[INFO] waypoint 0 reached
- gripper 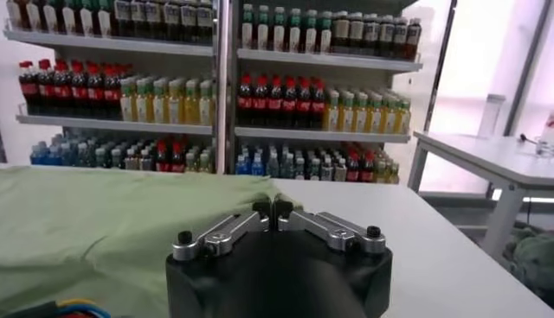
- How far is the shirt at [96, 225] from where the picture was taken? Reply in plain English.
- 1.3 feet, roughly.
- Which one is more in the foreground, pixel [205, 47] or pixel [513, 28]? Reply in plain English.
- It looks like pixel [205, 47] is nearer.
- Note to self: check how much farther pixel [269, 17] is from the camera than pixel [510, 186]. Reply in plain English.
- The gap is 1.6 feet.
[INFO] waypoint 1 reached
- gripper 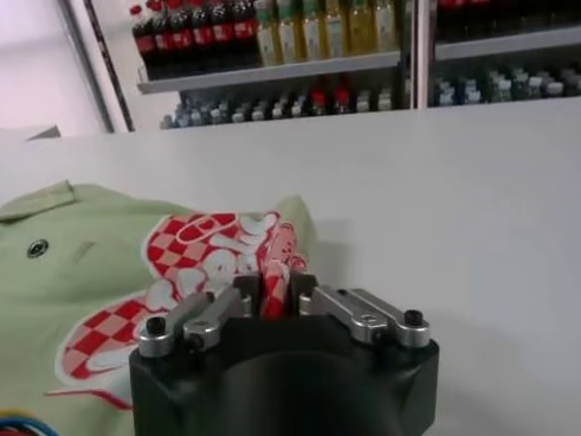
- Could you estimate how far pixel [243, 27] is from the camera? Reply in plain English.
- Around 4.1 feet.
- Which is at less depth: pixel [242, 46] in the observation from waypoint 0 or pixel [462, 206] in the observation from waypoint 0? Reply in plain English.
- Going with pixel [242, 46] in the observation from waypoint 0.
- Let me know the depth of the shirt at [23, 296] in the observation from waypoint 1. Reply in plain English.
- I'd estimate 0.8 feet.
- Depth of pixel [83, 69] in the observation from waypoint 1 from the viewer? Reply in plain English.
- Approximately 6.9 feet.
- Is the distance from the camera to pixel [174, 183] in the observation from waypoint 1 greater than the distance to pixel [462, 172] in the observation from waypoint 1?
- yep
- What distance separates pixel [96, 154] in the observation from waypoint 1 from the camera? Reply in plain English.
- Somewhere near 1.7 feet.
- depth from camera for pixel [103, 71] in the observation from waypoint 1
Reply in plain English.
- Estimated at 7.0 feet.
